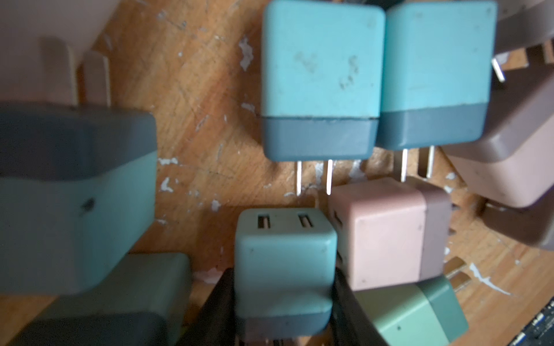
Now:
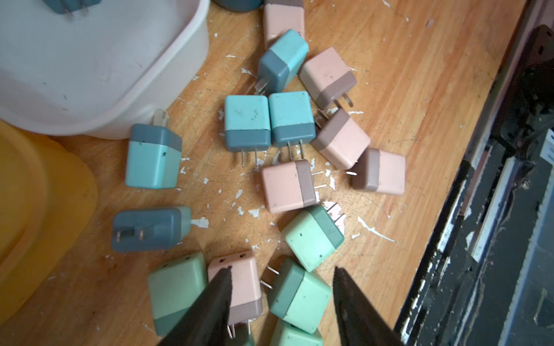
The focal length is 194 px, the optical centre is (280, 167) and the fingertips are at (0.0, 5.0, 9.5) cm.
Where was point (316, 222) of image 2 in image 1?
[431, 306]
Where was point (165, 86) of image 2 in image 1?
out of view
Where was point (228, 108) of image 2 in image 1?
[274, 44]
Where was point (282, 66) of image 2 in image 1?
out of view
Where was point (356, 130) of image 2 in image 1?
out of view
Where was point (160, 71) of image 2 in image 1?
out of view
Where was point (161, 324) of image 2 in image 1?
out of view
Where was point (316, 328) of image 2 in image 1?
out of view
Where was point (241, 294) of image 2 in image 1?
out of view
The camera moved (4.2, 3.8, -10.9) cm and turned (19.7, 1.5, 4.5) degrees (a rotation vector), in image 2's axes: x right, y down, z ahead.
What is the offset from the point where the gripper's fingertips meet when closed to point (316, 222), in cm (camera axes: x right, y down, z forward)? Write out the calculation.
In image 1: (431, 306)
Lens distortion: small
Without the rotation = (431, 306) rotated by (-19.7, -1.5, -4.5) degrees = (498, 420)
Shift in y = 420 - 222 = 198 px
Pixels from centre = 420 - 167 = 253 px
Depth = (focal length * move down - pixels from centre * move ahead) / shift = (194 * 3.8 - 253 * (-10.9)) / 198 = (737.2 - (-2757.7)) / 198 = 3494.9 / 198 = 17.7 cm
Right of the camera ≈ 3.3 cm
Down from the camera ≈ 4.7 cm
Offset = (right, down, depth) - fingertips = (3.3, 4.7, 17.7) - (0.0, 5.0, 9.5) = (3.3, -0.3, 8.2) cm
Between the fingers? no
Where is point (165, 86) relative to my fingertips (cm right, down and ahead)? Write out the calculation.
In image 1: out of view, so can't triangulate
Estimated depth ≈ 15.1 cm
Right of the camera ≈ -9.0 cm
Down from the camera ≈ -5.9 cm
Offset = (right, down, depth) - fingertips = (-9.0, -5.9, 15.1) - (0.0, 5.0, 9.5) = (-9.0, -10.9, 5.6) cm
Between the fingers? no
